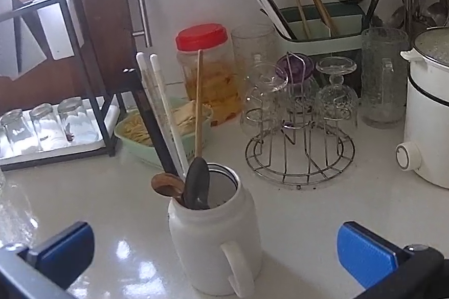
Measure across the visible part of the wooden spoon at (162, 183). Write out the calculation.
Real size ≈ 3.0 cm
Edge pixels: (152, 179), (182, 191)
Size in the image = √((182 - 152)² + (191 - 179)²) = 32 px
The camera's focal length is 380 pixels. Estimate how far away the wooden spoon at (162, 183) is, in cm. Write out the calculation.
Distance from the camera = focal length · real size / size in the image = 380 · 3.0 / 32 = 35.6 cm
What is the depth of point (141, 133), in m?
0.61
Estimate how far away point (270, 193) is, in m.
0.52
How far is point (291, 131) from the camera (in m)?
0.63
